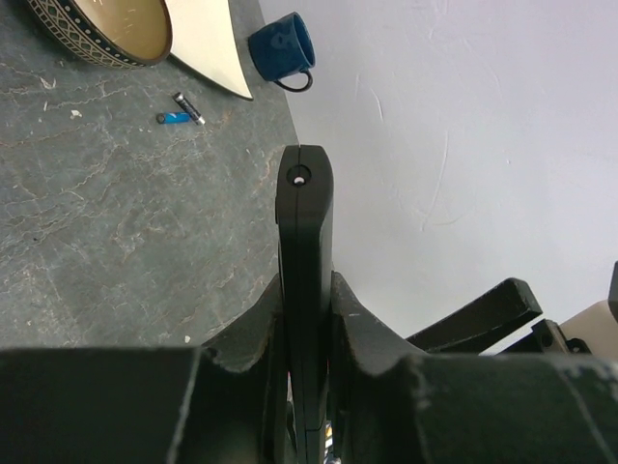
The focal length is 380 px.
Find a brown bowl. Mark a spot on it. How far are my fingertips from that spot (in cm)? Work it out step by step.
Where the fingertips would meet: at (309, 282), depth: about 14.9 cm
Brown bowl: at (126, 34), depth: about 30.1 cm
Ahead = object depth - fingertip depth = 30.1 - 14.9 = 15.2 cm
Right of the fingertips: about -15.0 cm
Down from the fingertips: about -17.9 cm
Distance = sqrt(ahead^2 + right^2 + down^2) = sqrt(15.2^2 + (-15.0)^2 + (-17.9)^2) = 27.9 cm
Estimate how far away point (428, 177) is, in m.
0.734
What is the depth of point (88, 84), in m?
0.298
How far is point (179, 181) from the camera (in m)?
0.375
